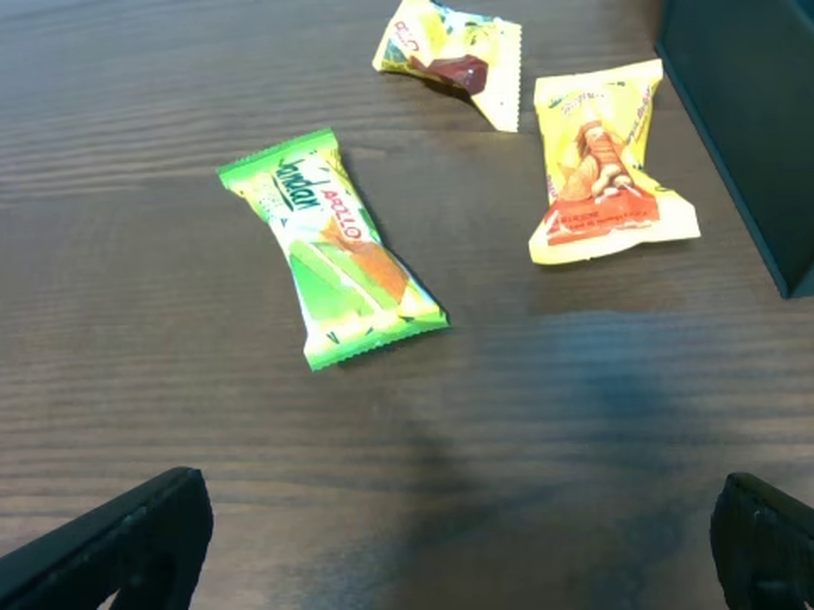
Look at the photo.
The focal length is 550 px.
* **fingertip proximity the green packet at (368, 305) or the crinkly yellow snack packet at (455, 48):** green packet
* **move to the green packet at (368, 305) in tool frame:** left: 1.3 inches, down: 0.8 inches, forward: 4.7 inches
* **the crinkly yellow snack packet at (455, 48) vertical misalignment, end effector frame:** up: 2.6 inches
